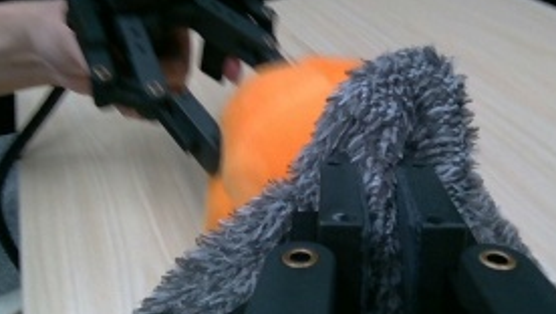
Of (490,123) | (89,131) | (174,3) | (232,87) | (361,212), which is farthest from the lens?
(232,87)

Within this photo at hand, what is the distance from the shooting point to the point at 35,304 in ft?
0.889

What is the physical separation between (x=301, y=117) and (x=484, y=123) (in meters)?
0.266

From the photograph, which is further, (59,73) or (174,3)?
(59,73)

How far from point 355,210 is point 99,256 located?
257mm

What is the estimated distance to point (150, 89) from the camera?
19.3cm

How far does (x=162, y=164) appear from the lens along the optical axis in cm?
35.6

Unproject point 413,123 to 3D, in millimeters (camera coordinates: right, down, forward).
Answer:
(36, -9, 114)

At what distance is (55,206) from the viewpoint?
1.093 feet

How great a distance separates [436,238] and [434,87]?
6.4cm

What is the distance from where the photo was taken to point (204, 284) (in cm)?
9.3

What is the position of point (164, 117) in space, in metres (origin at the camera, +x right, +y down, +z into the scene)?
(-0.049, -0.017, 0.200)

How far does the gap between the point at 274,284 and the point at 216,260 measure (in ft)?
0.114

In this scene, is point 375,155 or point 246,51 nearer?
point 375,155

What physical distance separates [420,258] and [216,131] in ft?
0.428

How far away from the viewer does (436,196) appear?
0.259ft

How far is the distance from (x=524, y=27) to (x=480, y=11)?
6.4 centimetres

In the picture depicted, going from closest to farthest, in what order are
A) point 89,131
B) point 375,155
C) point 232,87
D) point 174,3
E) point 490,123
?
point 375,155 → point 174,3 → point 490,123 → point 89,131 → point 232,87

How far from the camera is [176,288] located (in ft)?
0.309

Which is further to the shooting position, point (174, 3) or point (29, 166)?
point (29, 166)

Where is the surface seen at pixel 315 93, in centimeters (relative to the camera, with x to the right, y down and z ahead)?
(1.4, -2.2, 15.5)

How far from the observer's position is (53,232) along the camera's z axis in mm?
313

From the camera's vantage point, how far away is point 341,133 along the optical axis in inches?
4.22
